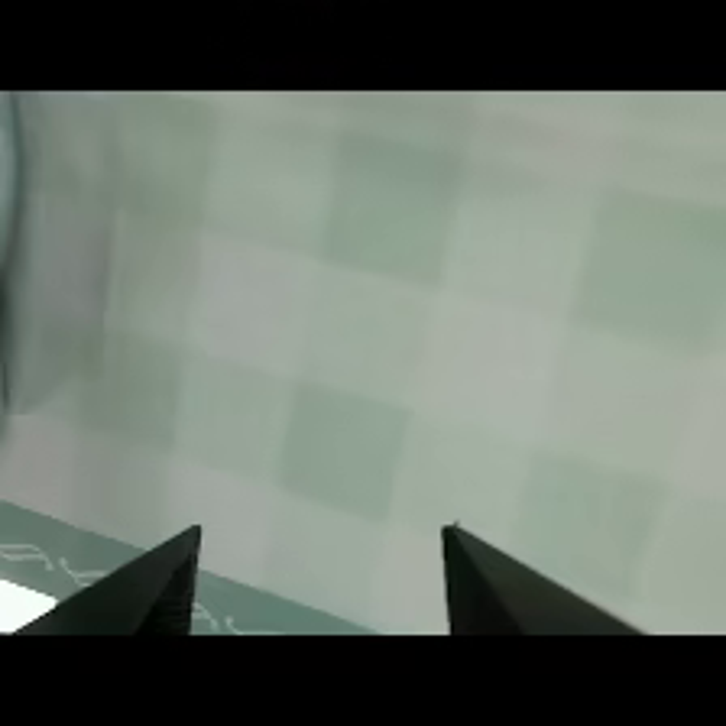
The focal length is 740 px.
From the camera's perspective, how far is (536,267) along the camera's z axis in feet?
0.753

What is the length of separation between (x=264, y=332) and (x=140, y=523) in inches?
3.54

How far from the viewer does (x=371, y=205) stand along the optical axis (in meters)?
0.238

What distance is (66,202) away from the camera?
26.2 centimetres

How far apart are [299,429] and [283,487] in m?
0.022

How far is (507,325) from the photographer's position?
0.770 feet

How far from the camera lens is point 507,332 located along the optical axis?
9.26 inches

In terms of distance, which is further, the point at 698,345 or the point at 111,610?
the point at 698,345

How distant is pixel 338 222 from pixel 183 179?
0.056 m

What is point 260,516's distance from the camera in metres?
0.268

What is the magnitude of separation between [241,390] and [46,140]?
109mm

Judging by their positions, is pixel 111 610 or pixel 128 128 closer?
pixel 111 610

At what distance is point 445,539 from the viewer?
0.636 feet

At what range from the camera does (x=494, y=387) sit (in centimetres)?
23.9

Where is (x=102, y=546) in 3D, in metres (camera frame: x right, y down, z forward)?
(-0.083, 0.056, 0.290)

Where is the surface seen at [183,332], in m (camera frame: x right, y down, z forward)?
(-0.047, -0.025, 0.262)

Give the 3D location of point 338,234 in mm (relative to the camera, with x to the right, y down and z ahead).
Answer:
(8, -55, 242)

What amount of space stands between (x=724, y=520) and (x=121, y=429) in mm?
205

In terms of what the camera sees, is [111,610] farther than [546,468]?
No

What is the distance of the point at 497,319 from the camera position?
0.771 ft

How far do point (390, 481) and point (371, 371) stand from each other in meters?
0.039
